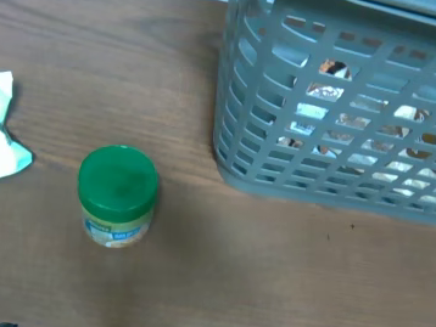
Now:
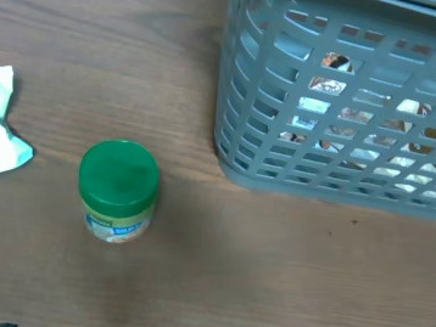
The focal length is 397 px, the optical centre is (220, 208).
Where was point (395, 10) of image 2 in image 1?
[391, 17]
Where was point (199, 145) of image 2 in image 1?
[197, 150]
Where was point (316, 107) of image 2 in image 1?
[313, 113]
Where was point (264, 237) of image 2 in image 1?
[263, 242]
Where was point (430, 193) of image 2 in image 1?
[428, 198]
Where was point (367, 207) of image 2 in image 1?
[365, 211]
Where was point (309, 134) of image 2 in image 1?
[307, 139]
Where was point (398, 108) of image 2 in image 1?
[396, 114]
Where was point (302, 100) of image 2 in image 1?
[300, 106]
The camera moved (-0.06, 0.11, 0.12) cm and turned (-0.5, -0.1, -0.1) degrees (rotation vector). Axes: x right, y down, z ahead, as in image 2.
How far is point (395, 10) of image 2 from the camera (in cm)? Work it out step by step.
Match in image 1: (391, 17)
Lens distortion: small
With the camera's turn undone = (391, 17) rotated by (0.5, 0.1, 0.1) degrees = (393, 13)
Parallax in y = 13 − 10 = 3 px, too small to triangulate
Depth ≈ 20.9 cm
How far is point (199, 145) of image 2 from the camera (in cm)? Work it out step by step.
Match in image 1: (197, 150)
Lens distortion: small
With the camera's turn undone = (197, 150) rotated by (0.5, 0.1, 0.1) degrees = (198, 146)
Parallax in x = 198 − 199 = -1 px, too small to triangulate
Depth ≈ 46.4 cm
